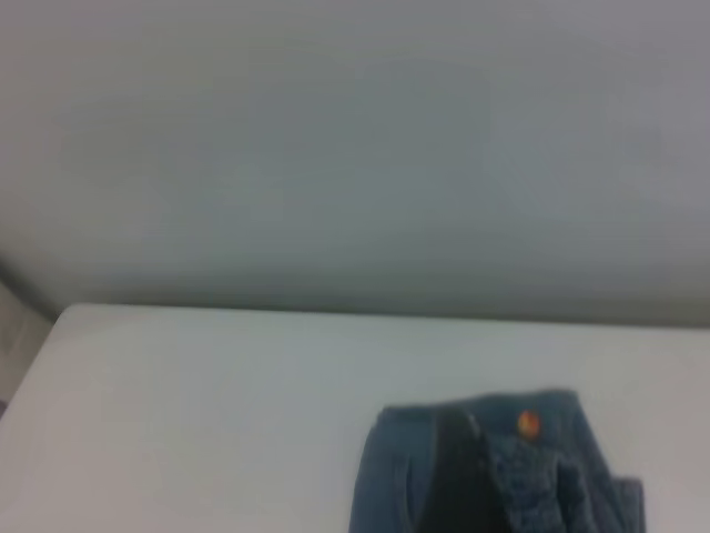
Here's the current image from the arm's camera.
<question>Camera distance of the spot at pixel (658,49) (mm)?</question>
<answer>About 543mm.</answer>
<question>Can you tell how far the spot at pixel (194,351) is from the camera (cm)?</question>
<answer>It's 89.3cm away.</answer>
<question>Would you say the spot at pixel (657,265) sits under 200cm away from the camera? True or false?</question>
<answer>True</answer>
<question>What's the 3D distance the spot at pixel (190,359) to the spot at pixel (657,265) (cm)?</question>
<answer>Around 57.8cm, point to point.</answer>
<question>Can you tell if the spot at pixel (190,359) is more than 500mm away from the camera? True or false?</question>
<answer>True</answer>
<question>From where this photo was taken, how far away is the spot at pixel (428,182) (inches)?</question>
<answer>Roughly 28.0in from the viewpoint.</answer>
